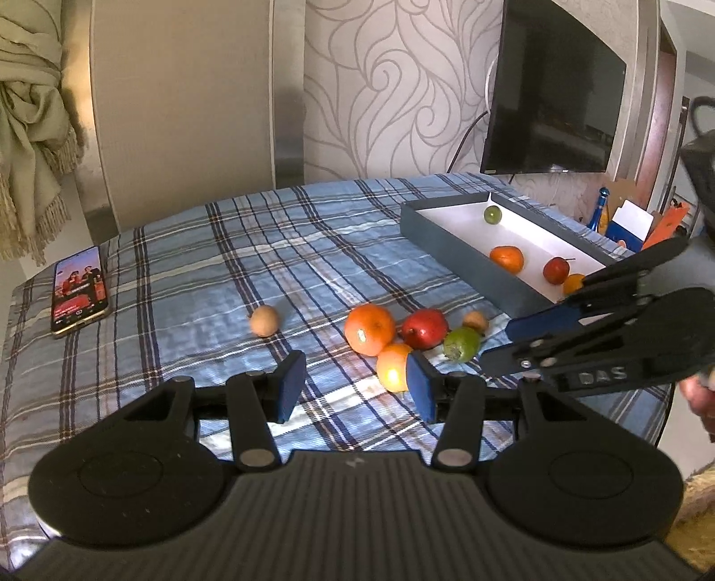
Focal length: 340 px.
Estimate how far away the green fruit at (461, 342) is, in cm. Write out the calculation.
Real size ~ 2.8 cm
Edge pixels: (458, 362), (465, 326)
Size in the image = sqrt((465 - 458)**2 + (362 - 326)**2) = 37 px
Depth = focal length * real size / size in the image = 340 * 2.8 / 37 = 25.7 cm
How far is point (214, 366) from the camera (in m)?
0.233
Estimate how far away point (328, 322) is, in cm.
28.1
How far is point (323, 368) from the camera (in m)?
0.240
